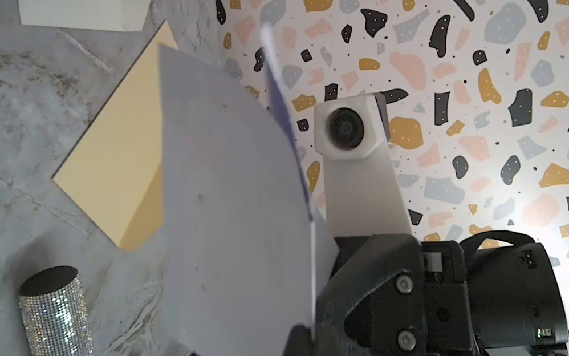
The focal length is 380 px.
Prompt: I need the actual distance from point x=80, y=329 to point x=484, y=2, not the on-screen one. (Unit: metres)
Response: approximately 0.607 meters

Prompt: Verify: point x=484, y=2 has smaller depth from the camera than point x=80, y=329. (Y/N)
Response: N

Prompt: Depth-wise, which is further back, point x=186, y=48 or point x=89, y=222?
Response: point x=186, y=48

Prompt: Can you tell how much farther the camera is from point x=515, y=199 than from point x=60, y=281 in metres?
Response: approximately 0.312 meters

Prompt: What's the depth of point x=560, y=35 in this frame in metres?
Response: approximately 0.515 meters

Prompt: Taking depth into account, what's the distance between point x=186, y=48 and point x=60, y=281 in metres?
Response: approximately 0.292 meters

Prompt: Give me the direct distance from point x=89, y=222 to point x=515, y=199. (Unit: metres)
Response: approximately 0.622 meters

